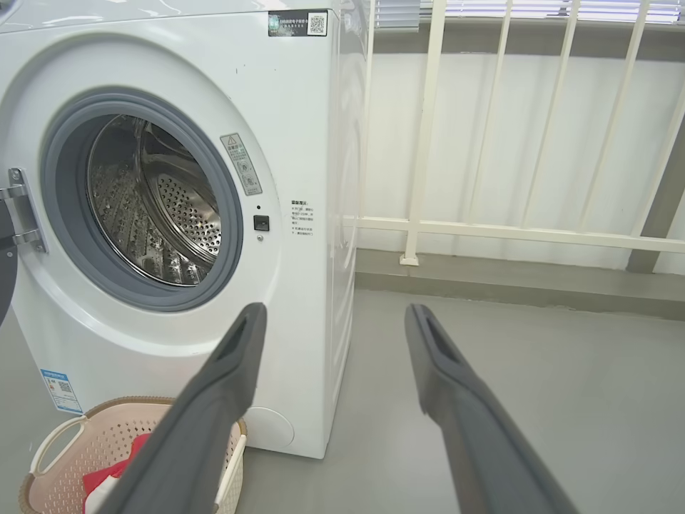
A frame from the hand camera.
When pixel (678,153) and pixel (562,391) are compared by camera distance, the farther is pixel (678,153).
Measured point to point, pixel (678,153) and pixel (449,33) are 916 mm apart.
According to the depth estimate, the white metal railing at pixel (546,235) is 1321 mm from the camera.
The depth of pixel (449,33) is 1168 mm.
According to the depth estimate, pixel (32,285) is 579 mm from the camera.
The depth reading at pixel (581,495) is 616 mm.
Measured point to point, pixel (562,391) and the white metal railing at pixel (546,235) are 647 mm apart.
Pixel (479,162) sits 1278 mm from the camera.
